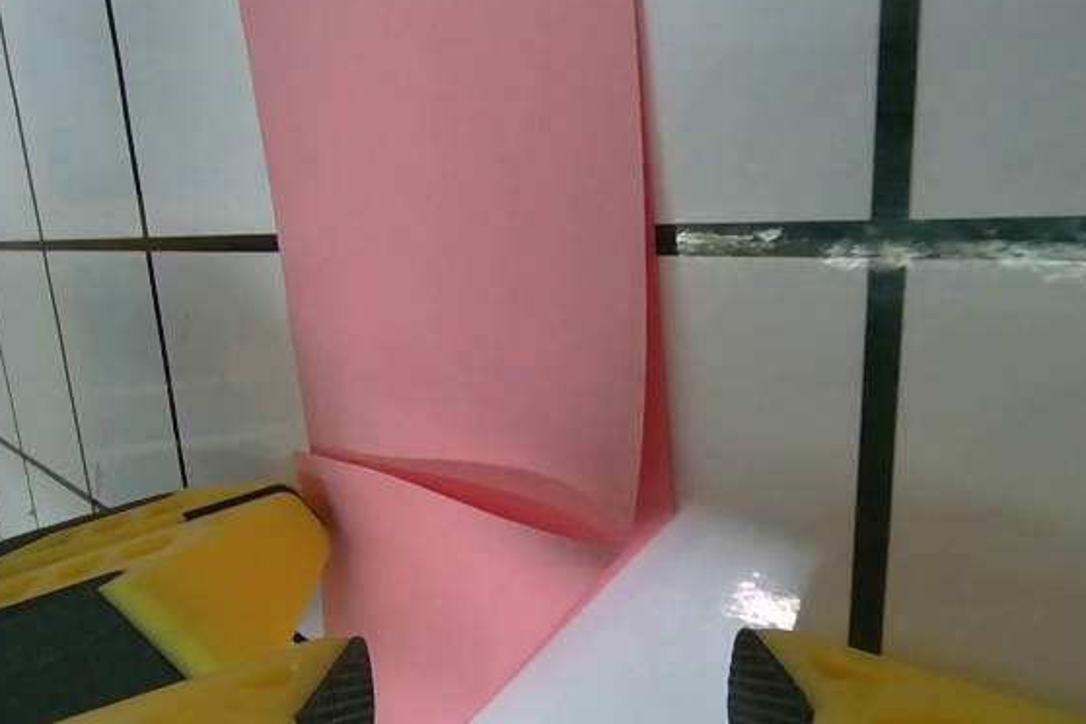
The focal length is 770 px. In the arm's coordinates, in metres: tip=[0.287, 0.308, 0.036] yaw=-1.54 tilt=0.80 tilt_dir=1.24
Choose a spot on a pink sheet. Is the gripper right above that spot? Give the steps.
Pink sheet: at (446, 59)
Spot straight below the gripper: (668, 603)
Offset right in the picture: about -0.040 m
Offset up in the picture: about 0.078 m
Picture right, in the arm's axes = (cos(yaw), sin(yaw)) = (cos(-1.54), sin(-1.54)) = (0.031, -1.000)
Picture up, in the arm's axes = (-sin(yaw), cos(yaw)) = (1.000, 0.031)
Move = offset right * picture right + offset up * picture up = -0.040 * (0.031, -1.000) + 0.078 * (1.000, 0.031) = (0.077, 0.042) m
Target = tip + move = (0.287, 0.308) + (0.077, 0.042) = (0.364, 0.350) m
Length of the move = sqrt(0.077^2 + 0.042^2) = 0.088 m
Lined up (within 0.02 m)? 0.088 >= 0.02, so no
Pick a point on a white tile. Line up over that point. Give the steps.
White tile: at (1038, 22)
Spot straight below the gripper: (668, 603)
Offset right in the picture: about 0.039 m
Offset up in the picture: about 0.070 m
Picture right, in the arm's axes = (cos(yaw), sin(yaw)) = (cos(-1.54), sin(-1.54)) = (0.031, -1.000)
Picture up, in the arm's axes = (-sin(yaw), cos(yaw)) = (1.000, 0.031)
Move = offset right * picture right + offset up * picture up = 0.039 * (0.031, -1.000) + 0.070 * (1.000, 0.031) = (0.071, -0.037) m
Target = tip + move = (0.287, 0.308) + (0.071, -0.037) = (0.358, 0.271) m
Length of the move = sqrt(0.071^2 + (-0.037)^2) = 0.080 m
Lined up to begin with (within 0.02 m)? 0.080 >= 0.02, so no
